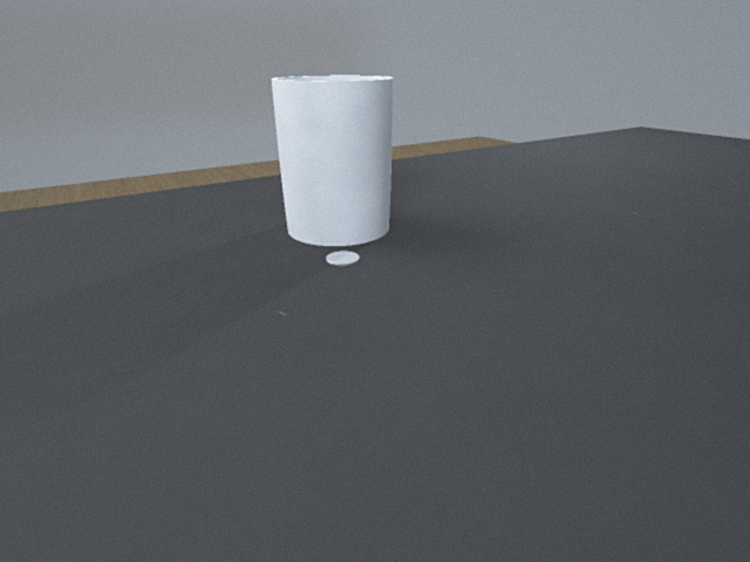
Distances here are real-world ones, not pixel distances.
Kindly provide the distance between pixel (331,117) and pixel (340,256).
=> 0.098 m
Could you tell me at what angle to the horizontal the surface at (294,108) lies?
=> 90 degrees
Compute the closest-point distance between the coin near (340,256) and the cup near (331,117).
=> 0.016 m
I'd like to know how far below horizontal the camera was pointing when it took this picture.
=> 26 degrees
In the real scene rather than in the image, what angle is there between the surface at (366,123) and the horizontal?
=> 90 degrees
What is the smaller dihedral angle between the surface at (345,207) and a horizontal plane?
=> 88 degrees
